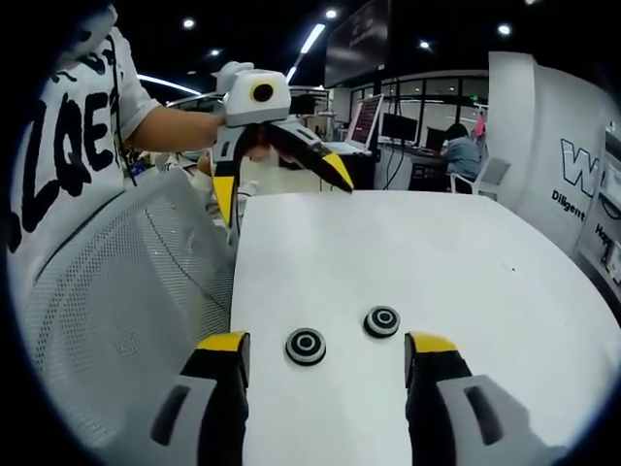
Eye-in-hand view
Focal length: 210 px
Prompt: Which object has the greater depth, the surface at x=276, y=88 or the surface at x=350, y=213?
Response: The surface at x=350, y=213.

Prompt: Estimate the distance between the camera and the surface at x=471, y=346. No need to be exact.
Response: 20 cm.

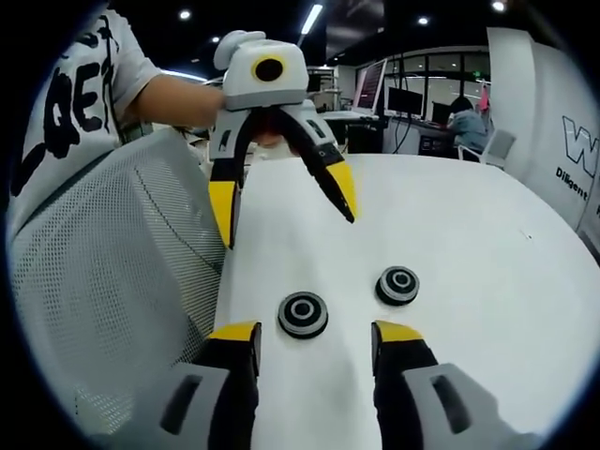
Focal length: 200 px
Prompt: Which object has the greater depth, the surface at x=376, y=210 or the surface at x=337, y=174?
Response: The surface at x=376, y=210.

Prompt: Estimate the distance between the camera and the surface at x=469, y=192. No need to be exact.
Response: 38 cm.

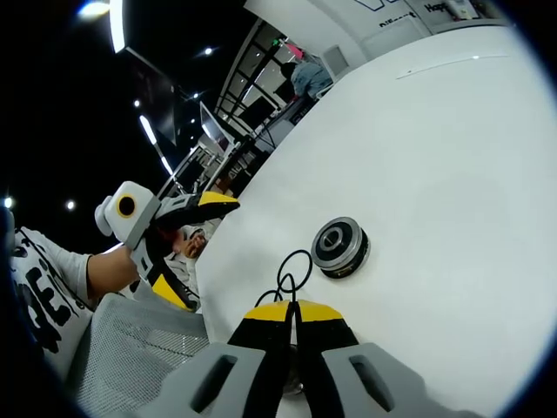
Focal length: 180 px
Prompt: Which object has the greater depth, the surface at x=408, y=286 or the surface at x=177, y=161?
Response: The surface at x=177, y=161.

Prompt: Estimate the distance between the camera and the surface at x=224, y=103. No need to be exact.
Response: 379 cm.

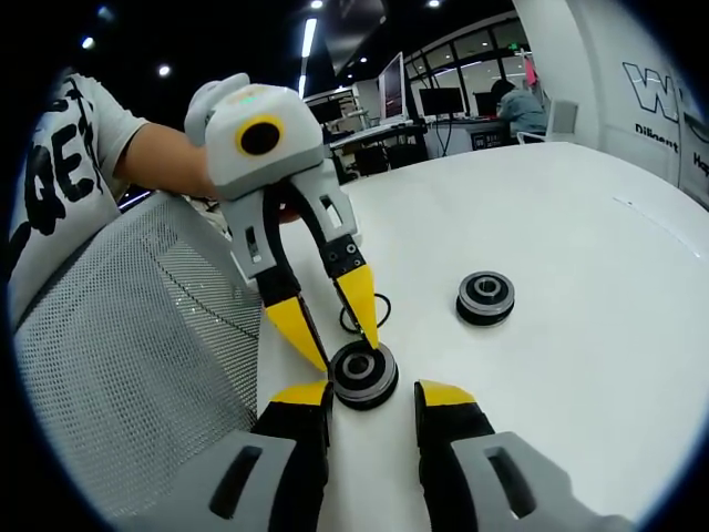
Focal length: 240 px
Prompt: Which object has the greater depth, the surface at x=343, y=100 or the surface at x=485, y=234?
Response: The surface at x=343, y=100.

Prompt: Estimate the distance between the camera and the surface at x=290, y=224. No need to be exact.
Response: 42 cm.

